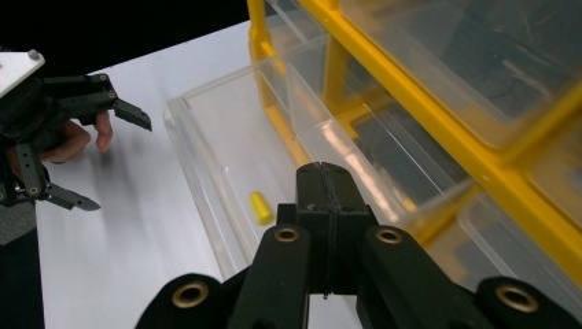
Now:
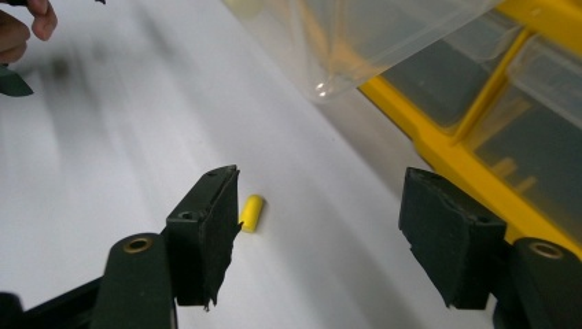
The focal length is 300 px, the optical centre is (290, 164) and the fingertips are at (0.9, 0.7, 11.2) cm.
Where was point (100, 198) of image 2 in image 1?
[137, 278]
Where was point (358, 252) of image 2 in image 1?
out of view
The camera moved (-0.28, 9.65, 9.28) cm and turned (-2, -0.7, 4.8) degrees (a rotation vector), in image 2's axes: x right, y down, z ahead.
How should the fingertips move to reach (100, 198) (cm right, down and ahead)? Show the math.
Same point in image 1: (137, 278)
Lens distortion: small
Without the rotation = (137, 278) rotated by (2, 0.7, -4.8) degrees = (153, 277)
Parallax in y = 277 - 198 = 79 px
Pixels from centre = 277 - 164 = 113 px
Depth = (focal length · move down - pixels from centre · move ahead) / parallax = (300 · 9.65 - 113 · 9.28) / 79 = (2895 - 1048.64) / 79 = 1846.36 / 79 = 23.4 cm
Right of the camera ≈ -15.0 cm
Down from the camera ≈ 2.7 cm
From the fingertips = (right, down, depth) - fingertips = (-15.0, 2.7, 23.4) - (0.9, 0.7, 11.2) = (-15.9, 2.0, 12.2) cm
Would the fingertips close on that exact spot? no
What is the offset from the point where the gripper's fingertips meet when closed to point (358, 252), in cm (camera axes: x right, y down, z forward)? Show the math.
Same point in image 1: out of view, so can't triangulate
Depth by eye ≈ 18.4 cm
Right of the camera = (x - centre x) · depth / focal length = (358 - 290) · 18.4 / 300 = 4.2 cm
Down from the camera = (y - centre y) · depth / focal length = (252 - 164) · 18.4 / 300 = 5.4 cm
From the fingertips = (right, down, depth) - fingertips = (4.2, 5.4, 18.4) - (0.9, 0.7, 11.2) = (3.3, 4.7, 7.2) cm
Would the fingertips close on that exact spot? no
